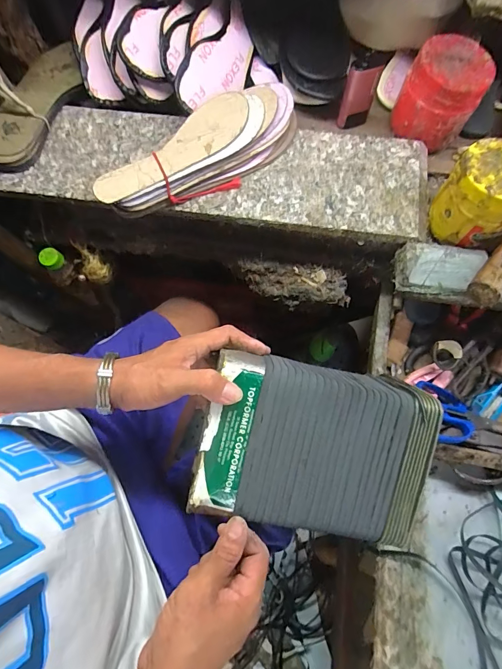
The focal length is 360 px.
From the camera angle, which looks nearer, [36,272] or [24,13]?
[24,13]

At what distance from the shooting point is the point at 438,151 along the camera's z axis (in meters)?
0.50

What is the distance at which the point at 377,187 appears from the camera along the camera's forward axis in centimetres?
45.4

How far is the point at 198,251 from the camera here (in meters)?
0.54

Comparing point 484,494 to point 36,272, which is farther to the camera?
point 36,272

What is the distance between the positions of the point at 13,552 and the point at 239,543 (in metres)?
0.18

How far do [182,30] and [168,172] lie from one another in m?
0.20

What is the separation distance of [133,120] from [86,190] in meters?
0.12

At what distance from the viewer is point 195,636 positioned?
0.928ft

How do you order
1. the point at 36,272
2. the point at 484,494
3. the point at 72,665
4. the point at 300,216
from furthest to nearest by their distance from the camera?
the point at 36,272 > the point at 484,494 > the point at 300,216 > the point at 72,665

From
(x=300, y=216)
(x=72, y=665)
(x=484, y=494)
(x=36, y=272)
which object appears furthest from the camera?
(x=36, y=272)

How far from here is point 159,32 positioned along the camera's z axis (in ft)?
1.51

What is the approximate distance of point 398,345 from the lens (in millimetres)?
537

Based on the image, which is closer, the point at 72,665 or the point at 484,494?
the point at 72,665

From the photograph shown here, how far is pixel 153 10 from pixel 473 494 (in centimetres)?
78.9

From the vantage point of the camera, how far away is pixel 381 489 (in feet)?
1.15

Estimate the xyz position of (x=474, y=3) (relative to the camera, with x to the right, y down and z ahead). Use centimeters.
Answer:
(20.2, -29.9, 31.1)

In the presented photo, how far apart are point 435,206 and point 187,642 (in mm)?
507

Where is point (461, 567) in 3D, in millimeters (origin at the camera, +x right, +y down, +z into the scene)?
(277, 306, 468)

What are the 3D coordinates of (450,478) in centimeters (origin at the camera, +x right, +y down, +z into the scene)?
(28.4, 20.4, 50.6)

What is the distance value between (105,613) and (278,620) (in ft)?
2.28

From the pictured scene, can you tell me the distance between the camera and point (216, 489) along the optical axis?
0.34 metres

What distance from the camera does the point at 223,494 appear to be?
34.1cm
